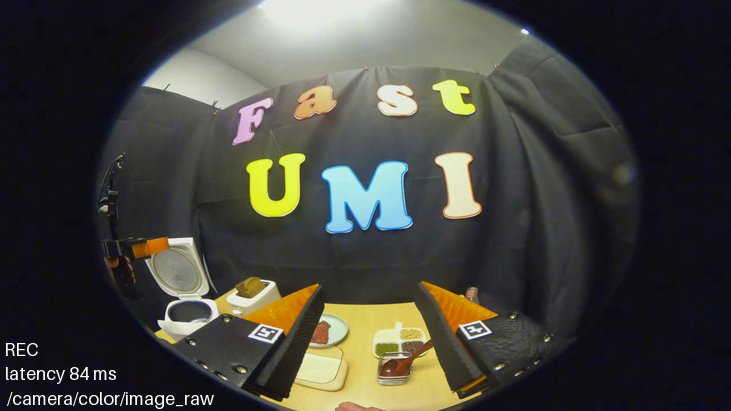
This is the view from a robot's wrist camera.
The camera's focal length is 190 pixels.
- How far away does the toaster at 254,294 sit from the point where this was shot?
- 0.466 m
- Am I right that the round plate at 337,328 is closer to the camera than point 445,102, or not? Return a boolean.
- True
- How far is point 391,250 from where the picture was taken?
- 0.716 m
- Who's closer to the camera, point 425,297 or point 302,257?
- Point 425,297
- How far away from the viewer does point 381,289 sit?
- 0.708 m
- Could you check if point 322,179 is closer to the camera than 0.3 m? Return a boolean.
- False
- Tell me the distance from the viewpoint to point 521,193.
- 0.614 m
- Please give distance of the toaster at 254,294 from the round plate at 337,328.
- 0.311 m
